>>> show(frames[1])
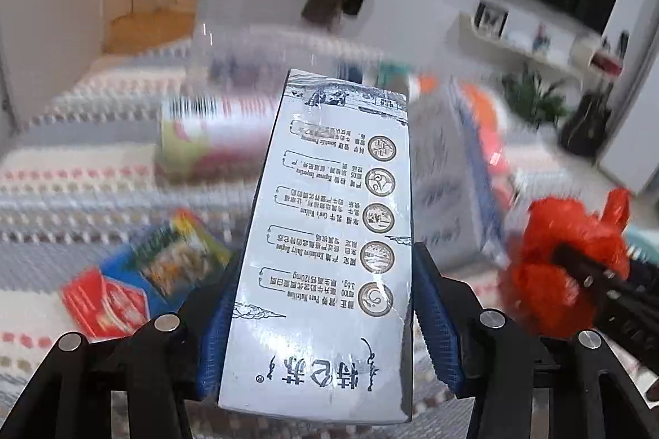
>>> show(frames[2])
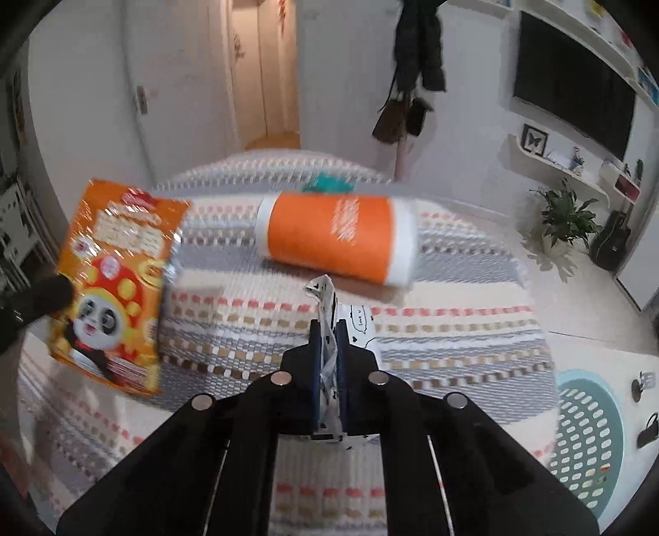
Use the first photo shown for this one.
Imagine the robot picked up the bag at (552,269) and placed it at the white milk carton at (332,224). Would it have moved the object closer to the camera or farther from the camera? closer
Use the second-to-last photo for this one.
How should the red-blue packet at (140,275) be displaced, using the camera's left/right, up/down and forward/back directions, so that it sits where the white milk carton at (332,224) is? right by 8.8 cm, up by 3.1 cm and back by 2.4 cm
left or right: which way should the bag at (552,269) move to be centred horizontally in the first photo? left
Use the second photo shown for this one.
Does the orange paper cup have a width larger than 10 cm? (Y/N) N
